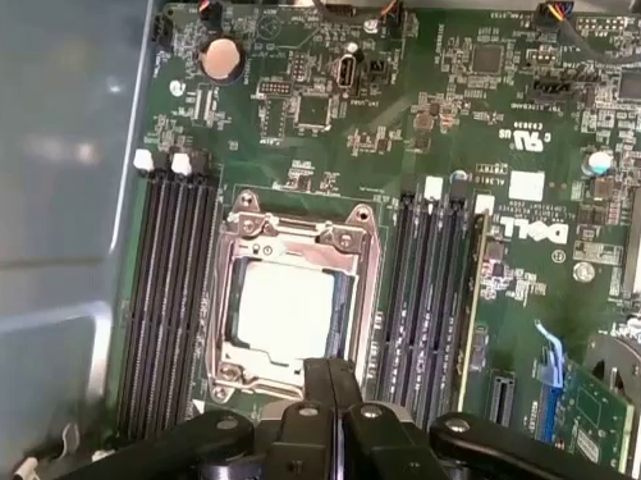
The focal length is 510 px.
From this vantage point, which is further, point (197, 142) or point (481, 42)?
point (197, 142)

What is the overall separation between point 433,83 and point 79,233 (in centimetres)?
17.1

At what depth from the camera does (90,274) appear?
0.233m

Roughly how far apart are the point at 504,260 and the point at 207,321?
0.137 m

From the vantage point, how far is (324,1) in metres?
0.244

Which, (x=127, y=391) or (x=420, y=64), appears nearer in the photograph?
(x=420, y=64)

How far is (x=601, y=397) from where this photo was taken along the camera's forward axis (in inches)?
6.42

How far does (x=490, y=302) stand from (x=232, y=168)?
13.2 centimetres

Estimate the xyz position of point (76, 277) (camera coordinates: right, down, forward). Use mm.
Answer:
(-111, 17, 223)

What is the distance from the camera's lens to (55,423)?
229 millimetres

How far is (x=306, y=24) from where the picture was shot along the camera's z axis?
23.4 cm

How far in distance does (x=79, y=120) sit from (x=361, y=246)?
0.134 m

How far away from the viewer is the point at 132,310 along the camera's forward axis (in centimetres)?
24.8

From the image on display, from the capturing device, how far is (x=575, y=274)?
212mm

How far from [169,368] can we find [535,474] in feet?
0.615

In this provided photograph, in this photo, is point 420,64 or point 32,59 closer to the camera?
point 32,59

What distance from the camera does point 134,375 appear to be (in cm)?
24.8

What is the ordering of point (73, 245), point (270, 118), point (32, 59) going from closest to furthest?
point (32, 59) → point (73, 245) → point (270, 118)

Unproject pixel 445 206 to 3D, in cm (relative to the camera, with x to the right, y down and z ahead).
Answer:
(5.2, -1.4, 21.2)

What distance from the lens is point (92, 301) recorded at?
23.9 cm

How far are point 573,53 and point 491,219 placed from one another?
77mm

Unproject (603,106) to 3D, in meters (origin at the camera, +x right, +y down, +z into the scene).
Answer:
(0.115, -0.055, 0.210)

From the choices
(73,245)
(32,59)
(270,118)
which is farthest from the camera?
(270,118)
